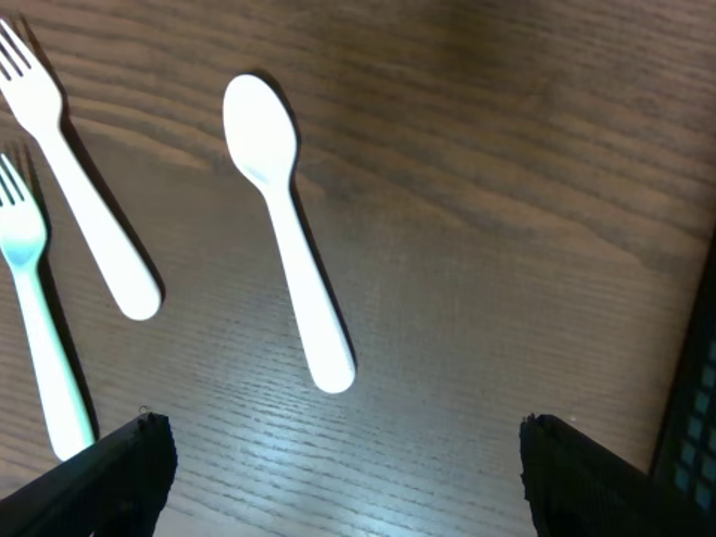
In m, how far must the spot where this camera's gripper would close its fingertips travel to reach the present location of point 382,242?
0.158

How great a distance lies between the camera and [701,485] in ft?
0.712

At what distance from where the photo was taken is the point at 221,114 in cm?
24.1

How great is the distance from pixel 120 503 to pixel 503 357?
0.673ft

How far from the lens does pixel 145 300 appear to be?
0.793 feet

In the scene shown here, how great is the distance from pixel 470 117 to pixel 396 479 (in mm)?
189

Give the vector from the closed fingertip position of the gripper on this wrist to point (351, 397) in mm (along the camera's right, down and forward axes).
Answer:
(0, 33, 155)

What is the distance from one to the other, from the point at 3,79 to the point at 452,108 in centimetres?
22.6

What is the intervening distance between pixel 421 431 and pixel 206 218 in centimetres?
15.5

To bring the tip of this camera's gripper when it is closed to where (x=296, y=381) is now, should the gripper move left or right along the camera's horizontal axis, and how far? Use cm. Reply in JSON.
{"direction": "left", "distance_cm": 2.8}

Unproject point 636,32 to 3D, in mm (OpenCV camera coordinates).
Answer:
(136, -115, 239)

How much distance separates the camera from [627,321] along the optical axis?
248 mm

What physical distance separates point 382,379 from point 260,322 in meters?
0.069

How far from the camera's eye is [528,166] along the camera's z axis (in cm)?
24.3

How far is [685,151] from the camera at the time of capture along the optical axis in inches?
9.55

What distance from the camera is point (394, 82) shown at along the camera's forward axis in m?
0.240

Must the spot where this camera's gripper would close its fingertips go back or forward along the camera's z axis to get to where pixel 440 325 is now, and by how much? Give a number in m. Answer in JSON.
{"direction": "forward", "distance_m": 0.153}

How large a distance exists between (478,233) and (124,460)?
0.200m

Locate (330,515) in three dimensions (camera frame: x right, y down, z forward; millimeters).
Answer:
(-15, 130, 254)

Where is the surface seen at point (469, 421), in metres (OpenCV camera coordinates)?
(0.057, 0.079, 0.251)

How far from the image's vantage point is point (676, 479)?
23.4 centimetres

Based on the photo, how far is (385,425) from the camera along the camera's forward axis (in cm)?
25.1
